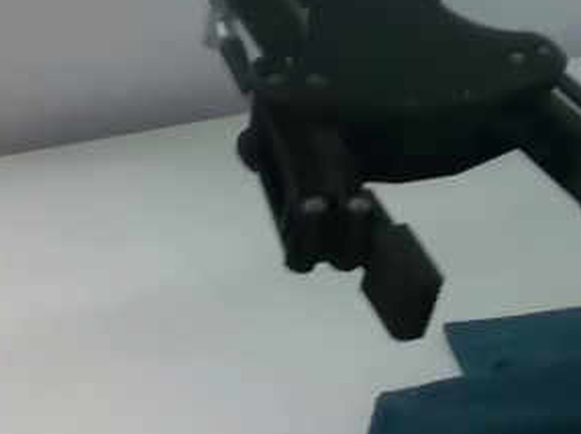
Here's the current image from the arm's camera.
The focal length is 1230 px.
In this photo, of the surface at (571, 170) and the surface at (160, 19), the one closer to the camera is the surface at (571, 170).
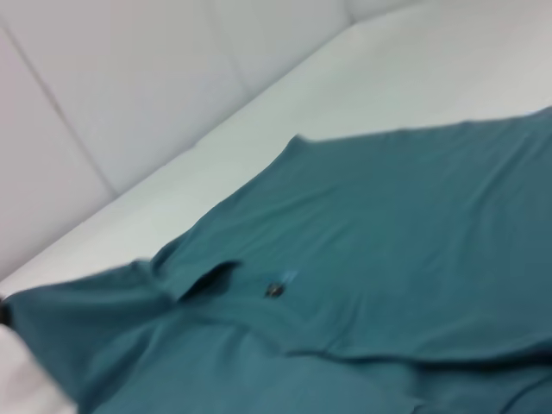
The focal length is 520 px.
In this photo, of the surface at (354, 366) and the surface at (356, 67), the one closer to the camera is the surface at (354, 366).
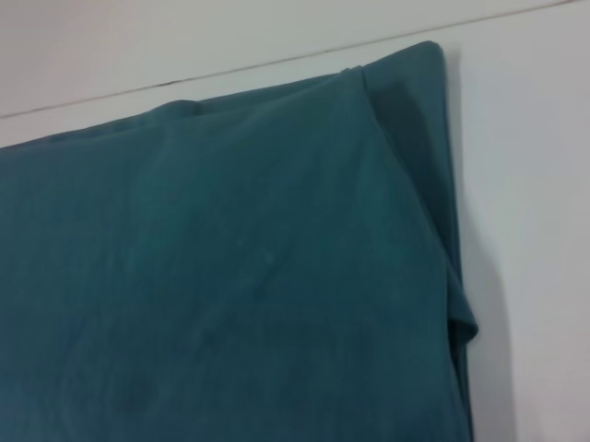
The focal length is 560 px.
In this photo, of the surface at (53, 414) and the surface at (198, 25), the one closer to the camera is the surface at (53, 414).
